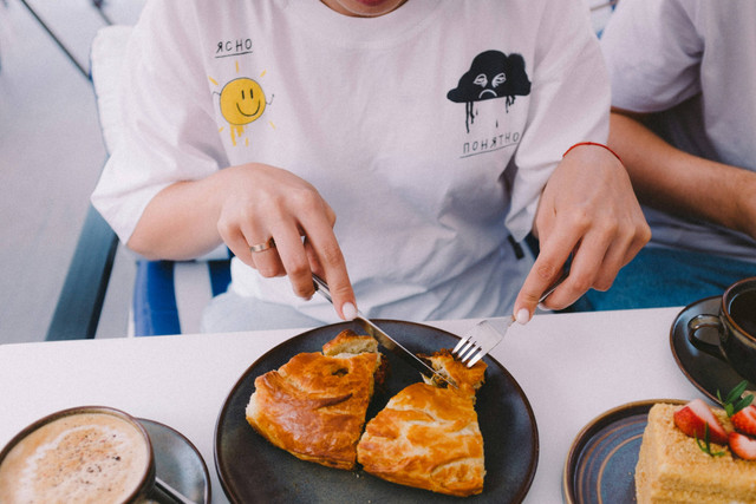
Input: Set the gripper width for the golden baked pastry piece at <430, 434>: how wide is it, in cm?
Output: Probably around 10.6cm.
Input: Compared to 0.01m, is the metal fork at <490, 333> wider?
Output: yes
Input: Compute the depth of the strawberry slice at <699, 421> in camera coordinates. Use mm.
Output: 496mm.
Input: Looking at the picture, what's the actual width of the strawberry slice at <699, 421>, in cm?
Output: About 2.4cm across.
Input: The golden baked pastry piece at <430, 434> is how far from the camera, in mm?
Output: It's 524mm away.
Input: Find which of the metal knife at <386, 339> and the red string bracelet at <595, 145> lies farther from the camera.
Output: Farther: the red string bracelet
